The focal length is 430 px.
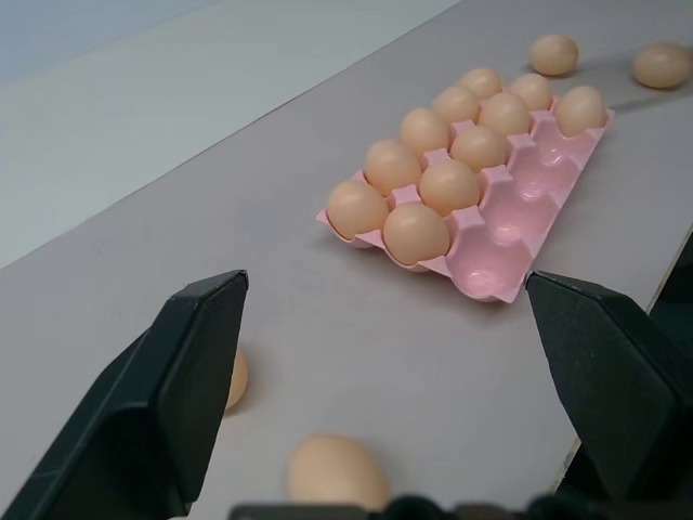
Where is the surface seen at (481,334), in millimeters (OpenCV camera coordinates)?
(74, 40, 233)

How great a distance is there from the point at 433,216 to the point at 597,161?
6.58 inches

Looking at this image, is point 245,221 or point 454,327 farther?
point 245,221

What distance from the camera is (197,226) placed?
12.38 inches

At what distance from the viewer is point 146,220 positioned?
0.326 m

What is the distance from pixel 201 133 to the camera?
1.332 ft

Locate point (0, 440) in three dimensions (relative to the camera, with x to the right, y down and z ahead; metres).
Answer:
(-0.177, 0.091, 0.215)

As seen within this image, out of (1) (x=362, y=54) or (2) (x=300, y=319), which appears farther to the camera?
(1) (x=362, y=54)

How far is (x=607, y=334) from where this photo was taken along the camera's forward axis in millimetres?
73

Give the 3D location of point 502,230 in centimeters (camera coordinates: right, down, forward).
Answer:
(9.9, -2.0, 27.1)

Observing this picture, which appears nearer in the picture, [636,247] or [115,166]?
[636,247]

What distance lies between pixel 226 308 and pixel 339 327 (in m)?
0.162

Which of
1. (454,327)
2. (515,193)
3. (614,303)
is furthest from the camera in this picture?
(515,193)

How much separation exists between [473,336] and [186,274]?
185 mm

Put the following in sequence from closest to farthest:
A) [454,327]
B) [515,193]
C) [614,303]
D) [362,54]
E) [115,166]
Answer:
[614,303], [454,327], [515,193], [115,166], [362,54]

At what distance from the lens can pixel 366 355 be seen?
9.12 inches

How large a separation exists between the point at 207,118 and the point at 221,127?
0.028 m

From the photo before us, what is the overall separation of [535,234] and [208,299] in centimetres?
23.1

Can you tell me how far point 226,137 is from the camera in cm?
39.9

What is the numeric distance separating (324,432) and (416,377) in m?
0.054

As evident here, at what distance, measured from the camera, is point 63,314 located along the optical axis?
10.59 inches

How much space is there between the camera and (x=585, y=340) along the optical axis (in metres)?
0.080

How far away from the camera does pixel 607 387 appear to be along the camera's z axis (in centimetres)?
7.3
